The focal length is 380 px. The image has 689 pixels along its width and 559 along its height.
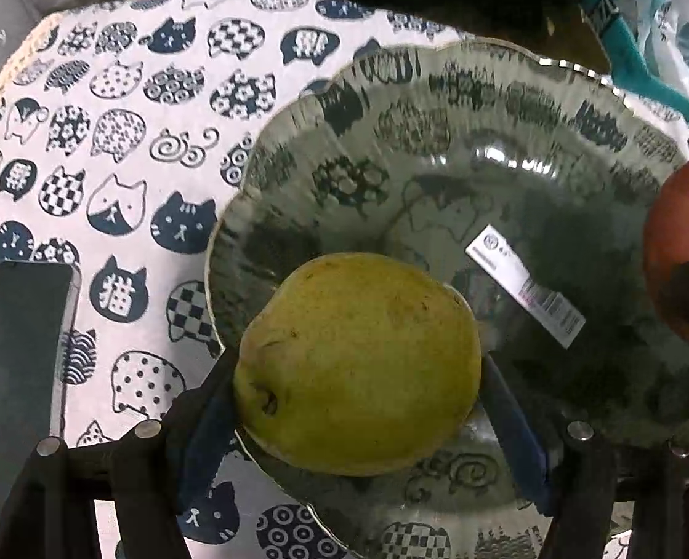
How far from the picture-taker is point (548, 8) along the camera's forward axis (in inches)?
14.82

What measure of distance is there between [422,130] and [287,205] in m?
0.09

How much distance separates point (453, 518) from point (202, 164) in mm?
223

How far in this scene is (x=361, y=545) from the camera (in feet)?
0.36

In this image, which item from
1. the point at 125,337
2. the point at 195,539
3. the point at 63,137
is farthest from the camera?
the point at 63,137

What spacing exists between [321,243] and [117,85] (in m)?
0.18

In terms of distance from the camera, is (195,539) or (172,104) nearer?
(195,539)

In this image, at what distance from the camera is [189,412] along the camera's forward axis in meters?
0.08

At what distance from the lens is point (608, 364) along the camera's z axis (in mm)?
158

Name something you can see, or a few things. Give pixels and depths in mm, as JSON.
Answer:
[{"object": "pear", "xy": [358, 361], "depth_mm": 85}]

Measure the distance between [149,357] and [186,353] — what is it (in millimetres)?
20

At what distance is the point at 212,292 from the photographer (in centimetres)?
12.9

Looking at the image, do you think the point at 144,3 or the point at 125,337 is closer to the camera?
the point at 125,337

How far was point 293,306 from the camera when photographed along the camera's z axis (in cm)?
9.2

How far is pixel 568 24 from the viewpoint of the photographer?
363 mm

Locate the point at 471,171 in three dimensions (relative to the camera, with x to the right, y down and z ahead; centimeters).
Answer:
(7.1, -6.0, 19.5)

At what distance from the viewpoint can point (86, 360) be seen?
161 mm

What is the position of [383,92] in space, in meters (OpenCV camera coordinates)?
(0.022, -0.108, 0.199)
